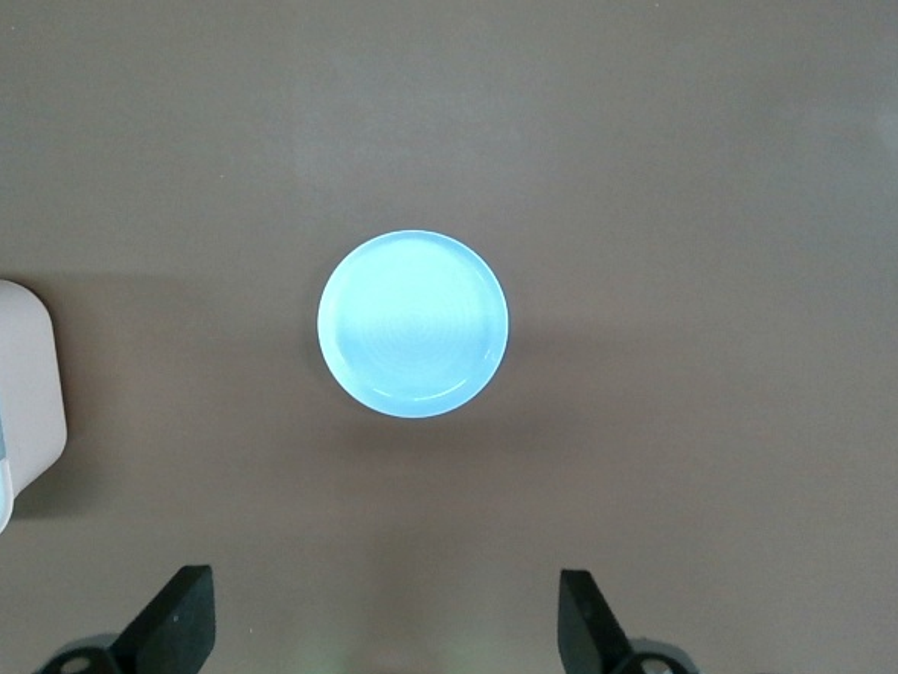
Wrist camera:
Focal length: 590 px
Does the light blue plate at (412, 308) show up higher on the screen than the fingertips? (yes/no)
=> yes
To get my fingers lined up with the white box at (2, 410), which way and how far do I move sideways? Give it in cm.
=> left by 32.6
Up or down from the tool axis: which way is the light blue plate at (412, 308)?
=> up
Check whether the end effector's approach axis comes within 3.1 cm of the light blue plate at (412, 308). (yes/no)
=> no
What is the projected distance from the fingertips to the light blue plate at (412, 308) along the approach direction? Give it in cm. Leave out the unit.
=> 43.0
